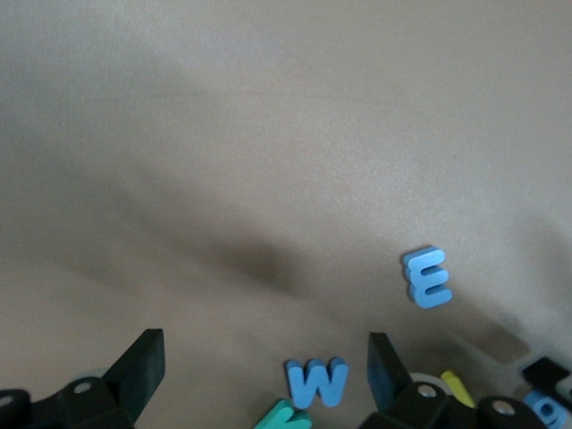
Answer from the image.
Input: How much distance separates the camera from point 448,367? Answer in a sentence.
Output: From the lens, point 448,367 is about 23.9 centimeters away.
Input: Of point 346,416 and point 273,113, is the latter farther from the camera? True or false?
Output: False
Input: Are the camera and point 245,375 separated by more than 10 centimeters? True or false?
Output: True
